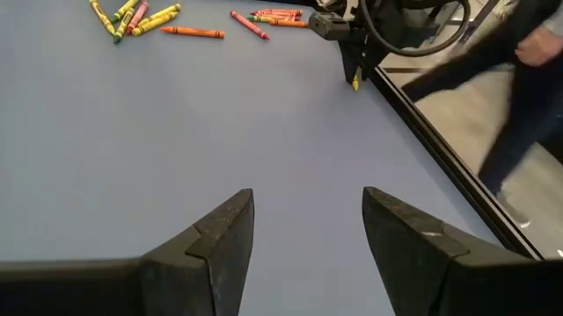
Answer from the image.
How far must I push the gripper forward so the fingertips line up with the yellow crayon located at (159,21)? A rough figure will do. The yellow crayon located at (159,21): 365 millimetres.
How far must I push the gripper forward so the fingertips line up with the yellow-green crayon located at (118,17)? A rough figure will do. The yellow-green crayon located at (118,17): 348 millimetres.
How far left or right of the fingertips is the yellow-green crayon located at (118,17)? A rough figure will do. Something like 242 millimetres left.
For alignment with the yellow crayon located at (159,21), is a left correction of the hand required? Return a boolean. True
